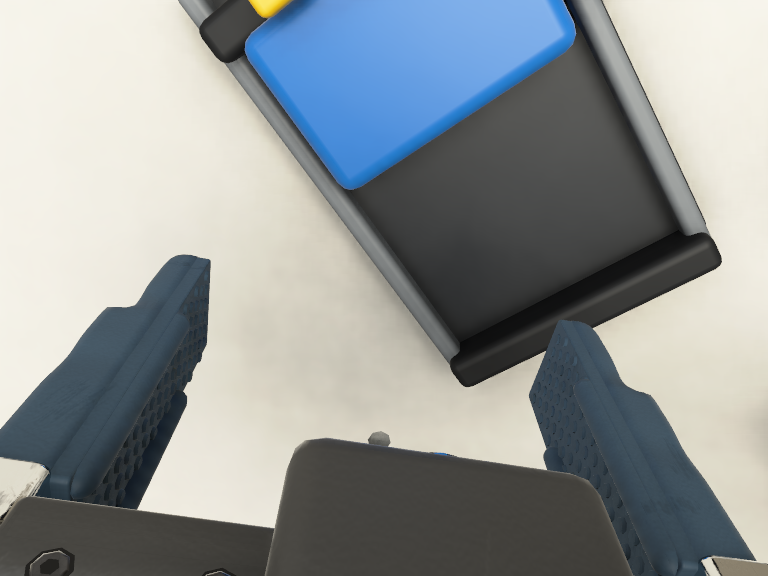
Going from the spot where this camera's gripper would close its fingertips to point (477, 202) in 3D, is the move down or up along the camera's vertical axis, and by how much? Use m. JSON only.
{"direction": "up", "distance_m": 0.046}

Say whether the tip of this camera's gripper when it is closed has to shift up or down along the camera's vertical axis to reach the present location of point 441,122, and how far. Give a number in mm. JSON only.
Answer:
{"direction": "up", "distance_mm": 65}

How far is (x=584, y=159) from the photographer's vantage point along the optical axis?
210 mm

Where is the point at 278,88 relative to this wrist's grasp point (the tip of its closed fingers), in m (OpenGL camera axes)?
(-0.033, 0.076, -0.022)

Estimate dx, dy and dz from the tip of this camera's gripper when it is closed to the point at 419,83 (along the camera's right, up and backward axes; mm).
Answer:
(12, 76, -17)

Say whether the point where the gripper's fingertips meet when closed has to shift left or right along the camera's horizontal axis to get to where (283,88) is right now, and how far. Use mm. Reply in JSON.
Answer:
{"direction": "left", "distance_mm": 31}

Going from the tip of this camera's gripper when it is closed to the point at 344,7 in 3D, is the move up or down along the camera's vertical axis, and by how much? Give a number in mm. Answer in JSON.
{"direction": "up", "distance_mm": 96}

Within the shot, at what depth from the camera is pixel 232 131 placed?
223mm

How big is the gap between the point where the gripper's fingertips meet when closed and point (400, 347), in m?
0.108

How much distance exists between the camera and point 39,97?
0.729ft

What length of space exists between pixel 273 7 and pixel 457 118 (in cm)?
6.4

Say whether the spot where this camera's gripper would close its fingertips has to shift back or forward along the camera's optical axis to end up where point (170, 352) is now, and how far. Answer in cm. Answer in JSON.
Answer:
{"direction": "back", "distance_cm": 4.4}

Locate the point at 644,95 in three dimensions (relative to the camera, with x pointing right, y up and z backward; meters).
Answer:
(0.088, 0.065, -0.189)

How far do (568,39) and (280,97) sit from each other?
3.56 inches

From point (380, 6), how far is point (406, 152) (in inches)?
1.75

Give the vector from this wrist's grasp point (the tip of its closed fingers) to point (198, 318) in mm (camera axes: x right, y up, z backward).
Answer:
(-46, 4, 17)

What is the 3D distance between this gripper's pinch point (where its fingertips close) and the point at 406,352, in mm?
109

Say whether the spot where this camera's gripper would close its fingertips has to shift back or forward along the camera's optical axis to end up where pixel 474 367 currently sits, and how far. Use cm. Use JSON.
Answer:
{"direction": "forward", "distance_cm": 7.7}

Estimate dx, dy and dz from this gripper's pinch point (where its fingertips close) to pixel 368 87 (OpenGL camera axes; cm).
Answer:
(-0.4, 7.5, -1.9)

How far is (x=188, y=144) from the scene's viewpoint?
226 mm
